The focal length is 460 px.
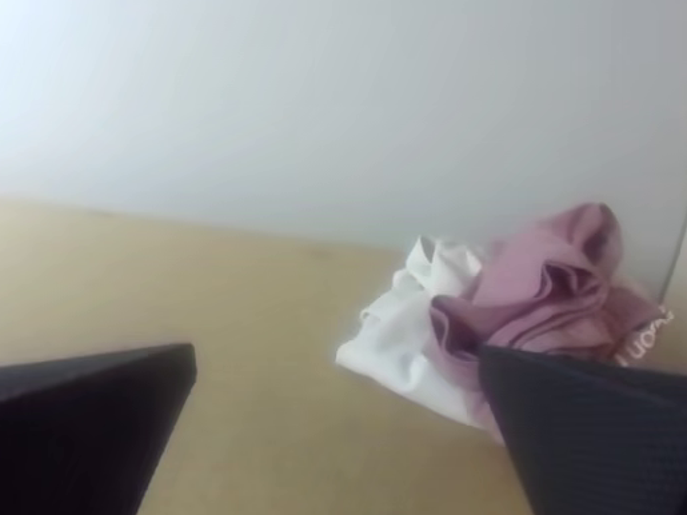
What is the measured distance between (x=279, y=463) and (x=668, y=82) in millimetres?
754

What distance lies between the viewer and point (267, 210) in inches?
27.33

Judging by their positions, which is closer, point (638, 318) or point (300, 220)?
point (638, 318)

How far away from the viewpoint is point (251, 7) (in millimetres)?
578

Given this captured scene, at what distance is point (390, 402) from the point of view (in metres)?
0.31

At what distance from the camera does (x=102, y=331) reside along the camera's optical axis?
1.088 ft

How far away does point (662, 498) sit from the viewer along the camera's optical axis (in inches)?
1.79

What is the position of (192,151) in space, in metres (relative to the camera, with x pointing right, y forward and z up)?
(-0.232, 0.666, 0.162)

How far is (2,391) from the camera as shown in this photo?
0.05 meters

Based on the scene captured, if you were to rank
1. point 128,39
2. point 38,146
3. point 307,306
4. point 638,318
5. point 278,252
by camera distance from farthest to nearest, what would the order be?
1. point 38,146
2. point 128,39
3. point 278,252
4. point 307,306
5. point 638,318

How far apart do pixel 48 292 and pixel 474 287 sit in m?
0.38

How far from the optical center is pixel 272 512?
0.691 ft

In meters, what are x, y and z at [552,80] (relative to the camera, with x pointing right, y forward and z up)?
(0.306, 0.583, 0.255)

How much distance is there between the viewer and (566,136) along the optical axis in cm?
61.3

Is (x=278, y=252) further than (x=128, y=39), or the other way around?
(x=128, y=39)

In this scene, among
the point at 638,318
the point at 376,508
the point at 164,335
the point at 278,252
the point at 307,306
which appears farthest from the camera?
the point at 278,252

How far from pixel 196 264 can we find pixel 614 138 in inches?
24.51

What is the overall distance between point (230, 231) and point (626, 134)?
609 millimetres

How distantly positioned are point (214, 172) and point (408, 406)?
0.50m

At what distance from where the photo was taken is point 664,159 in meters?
0.61

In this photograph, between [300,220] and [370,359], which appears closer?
[370,359]

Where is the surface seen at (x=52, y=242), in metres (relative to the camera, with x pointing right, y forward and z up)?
(-0.348, 0.470, 0.015)

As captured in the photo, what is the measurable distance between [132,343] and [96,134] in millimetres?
499
